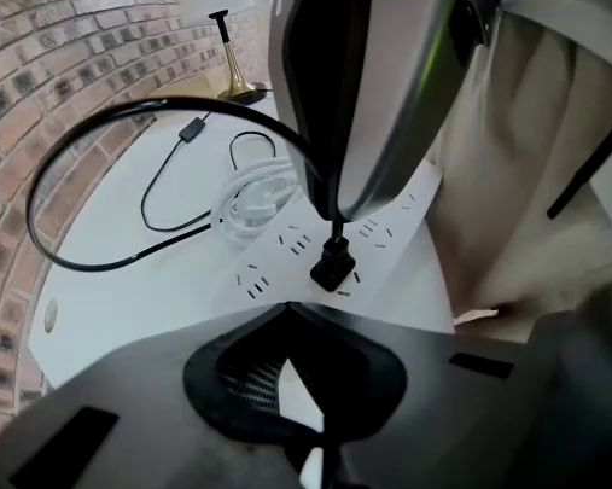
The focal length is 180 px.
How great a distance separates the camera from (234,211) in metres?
0.143

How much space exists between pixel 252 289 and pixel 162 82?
2.449ft

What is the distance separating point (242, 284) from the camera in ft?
0.402

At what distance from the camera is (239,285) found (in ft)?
0.402

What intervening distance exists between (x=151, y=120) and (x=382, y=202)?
678 mm

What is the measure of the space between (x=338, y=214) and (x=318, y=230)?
0.161ft

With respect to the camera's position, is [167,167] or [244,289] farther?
[167,167]

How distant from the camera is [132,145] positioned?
314mm

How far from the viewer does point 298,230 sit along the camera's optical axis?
138mm

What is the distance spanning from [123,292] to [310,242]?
0.212m

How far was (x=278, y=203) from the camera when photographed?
15.2 cm

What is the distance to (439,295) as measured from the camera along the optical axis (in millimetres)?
139

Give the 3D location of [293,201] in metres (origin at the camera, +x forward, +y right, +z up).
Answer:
(0.151, -0.010, 0.037)

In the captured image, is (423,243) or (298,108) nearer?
(298,108)

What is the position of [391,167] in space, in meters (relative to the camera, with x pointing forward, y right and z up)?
(0.056, 0.030, 0.025)

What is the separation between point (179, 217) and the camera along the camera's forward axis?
188 mm

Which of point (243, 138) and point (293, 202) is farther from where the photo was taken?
point (243, 138)

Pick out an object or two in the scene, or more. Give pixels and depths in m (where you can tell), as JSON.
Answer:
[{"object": "plug", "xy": [333, 268], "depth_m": 0.110}, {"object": "black cord", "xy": [179, 104]}, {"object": "power strip", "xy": [275, 258], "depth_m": 0.129}]
